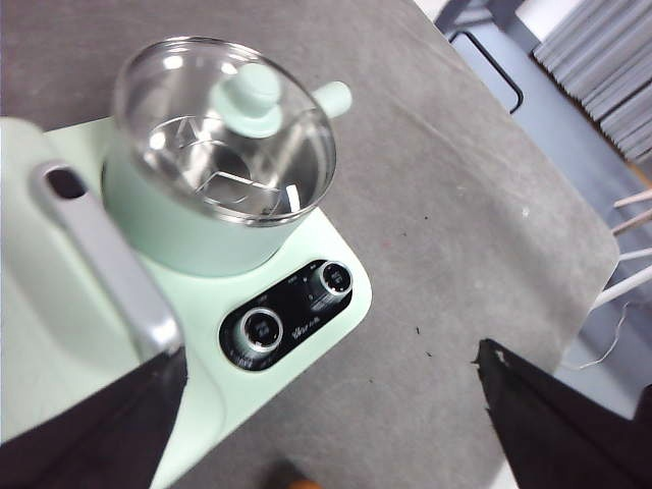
the knob seen at (259, 330) how wide
(Unit: cm) Just the number. 3.7
Guess how far the lid is from the lens. (Unit: cm) Just the number. 30.4
